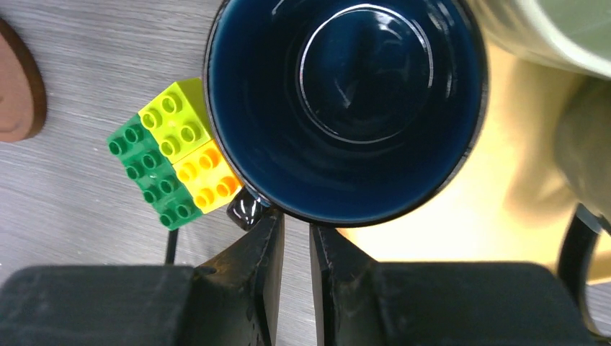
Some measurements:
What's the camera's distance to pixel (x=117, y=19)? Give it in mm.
205
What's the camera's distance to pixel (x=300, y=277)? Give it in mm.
245
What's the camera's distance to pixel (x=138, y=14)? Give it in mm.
200
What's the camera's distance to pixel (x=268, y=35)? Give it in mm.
128
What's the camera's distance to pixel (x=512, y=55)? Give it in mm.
147
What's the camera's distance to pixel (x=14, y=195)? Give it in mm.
322
